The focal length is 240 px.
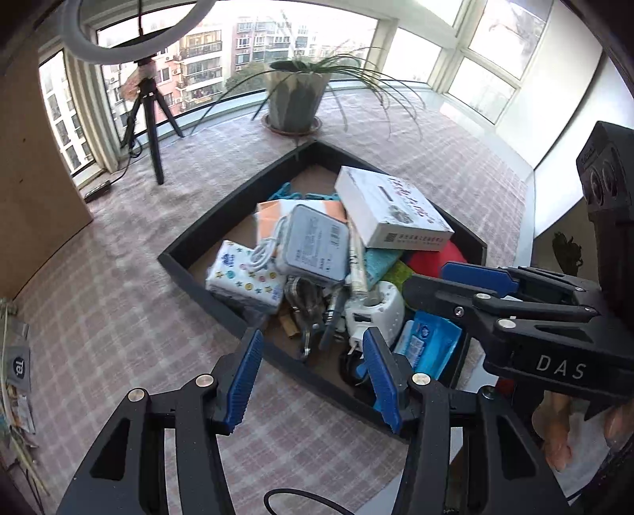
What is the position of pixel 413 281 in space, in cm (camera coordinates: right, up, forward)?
(5.4, -0.7, 12.3)

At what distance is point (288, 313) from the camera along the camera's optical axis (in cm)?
25.9

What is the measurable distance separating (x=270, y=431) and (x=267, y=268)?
170mm

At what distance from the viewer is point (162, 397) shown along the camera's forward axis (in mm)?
67

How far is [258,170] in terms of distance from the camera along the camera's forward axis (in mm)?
386

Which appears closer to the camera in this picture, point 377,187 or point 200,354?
point 200,354

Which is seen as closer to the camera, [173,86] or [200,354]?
[200,354]

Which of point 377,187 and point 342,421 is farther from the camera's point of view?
point 377,187

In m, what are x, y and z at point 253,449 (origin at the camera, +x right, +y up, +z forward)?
(-0.062, -0.185, 0.194)

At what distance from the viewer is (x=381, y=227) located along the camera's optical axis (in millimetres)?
235

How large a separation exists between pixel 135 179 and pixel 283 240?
1.139 ft

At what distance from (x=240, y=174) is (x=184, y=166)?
11.4cm

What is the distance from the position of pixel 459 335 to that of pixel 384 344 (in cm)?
19.8

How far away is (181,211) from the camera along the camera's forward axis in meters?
0.319

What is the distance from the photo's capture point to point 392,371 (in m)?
0.081

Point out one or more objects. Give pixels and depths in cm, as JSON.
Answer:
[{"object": "patterned tissue pack", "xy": [242, 273], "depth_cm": 22.7}, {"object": "grey tin", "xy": [315, 246], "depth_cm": 23.5}, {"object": "potted plant", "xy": [297, 99], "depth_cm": 37.6}, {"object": "black tray", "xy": [186, 238], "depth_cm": 24.9}, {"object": "blue wipes packet", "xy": [430, 345], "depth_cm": 23.5}, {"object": "white plug", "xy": [377, 313], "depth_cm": 20.9}]

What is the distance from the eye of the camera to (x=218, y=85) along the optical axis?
0.436 metres

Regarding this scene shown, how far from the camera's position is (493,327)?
0.068 m
